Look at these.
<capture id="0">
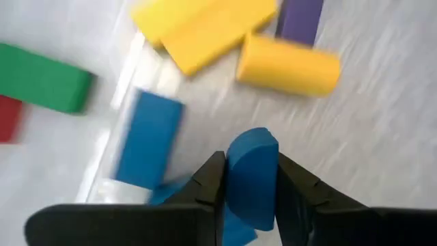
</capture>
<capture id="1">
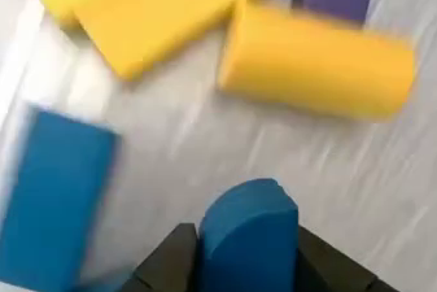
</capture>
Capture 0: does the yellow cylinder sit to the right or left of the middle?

Right.

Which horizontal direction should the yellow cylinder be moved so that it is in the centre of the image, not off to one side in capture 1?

Left.

